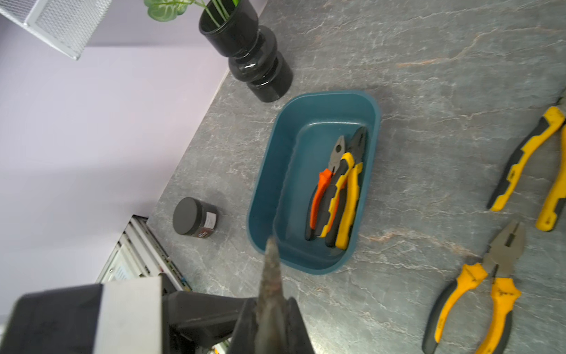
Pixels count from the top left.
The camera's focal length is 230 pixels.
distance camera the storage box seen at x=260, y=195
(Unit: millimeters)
373
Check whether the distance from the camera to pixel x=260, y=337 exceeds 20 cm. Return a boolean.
False
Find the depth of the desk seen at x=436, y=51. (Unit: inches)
15
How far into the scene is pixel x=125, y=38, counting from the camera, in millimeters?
485
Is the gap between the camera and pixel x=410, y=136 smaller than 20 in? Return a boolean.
True
